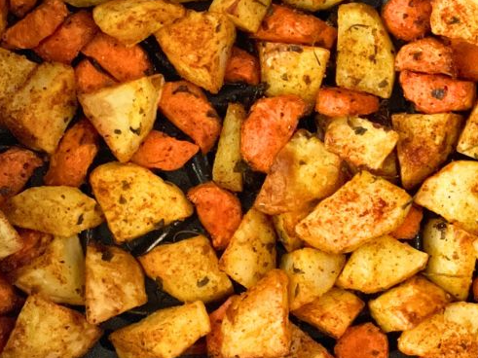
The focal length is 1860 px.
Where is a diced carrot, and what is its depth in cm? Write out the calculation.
Position in the image: (437, 91)
Edge pixels: (399, 85), (475, 99)
Size in the image = sqrt((475 - 399)**2 + (99 - 85)**2) = 77 px
Real size ~ 2.3 cm
Distance = focal length * real size / size in the image = 1860 * 2.3 / 77 = 55.6 cm
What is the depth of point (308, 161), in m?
0.540
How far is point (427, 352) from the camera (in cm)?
54.3
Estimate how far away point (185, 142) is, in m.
0.548
